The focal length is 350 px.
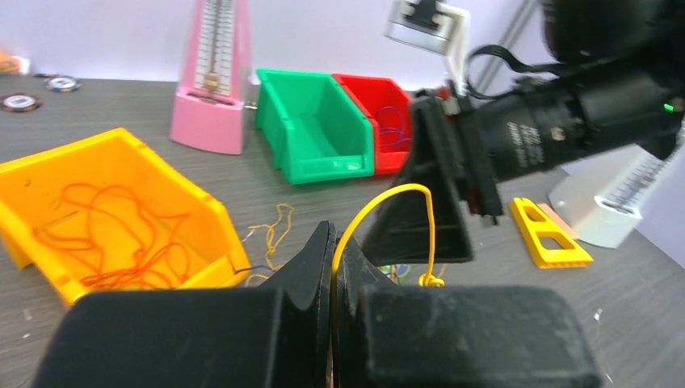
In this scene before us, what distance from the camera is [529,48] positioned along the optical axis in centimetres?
81.0

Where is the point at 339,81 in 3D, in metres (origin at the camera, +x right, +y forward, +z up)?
(-0.004, 0.534, 0.174)

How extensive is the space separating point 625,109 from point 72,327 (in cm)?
25.0

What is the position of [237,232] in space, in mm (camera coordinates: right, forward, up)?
(-113, 377, -41)

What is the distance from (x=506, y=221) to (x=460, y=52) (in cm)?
39.2

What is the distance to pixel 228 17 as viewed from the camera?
1.247 feet

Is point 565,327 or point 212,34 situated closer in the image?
point 565,327

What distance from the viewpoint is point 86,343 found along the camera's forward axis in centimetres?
3.1

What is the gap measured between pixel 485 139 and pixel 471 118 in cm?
2.1

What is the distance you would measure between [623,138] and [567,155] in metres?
0.029

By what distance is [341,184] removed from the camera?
48.5cm

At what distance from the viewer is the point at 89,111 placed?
0.448 meters

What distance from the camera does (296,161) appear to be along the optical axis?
41.6 centimetres

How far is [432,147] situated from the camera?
0.197m

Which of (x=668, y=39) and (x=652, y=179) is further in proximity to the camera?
(x=652, y=179)

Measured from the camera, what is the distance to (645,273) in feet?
1.768

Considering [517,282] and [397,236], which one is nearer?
[397,236]

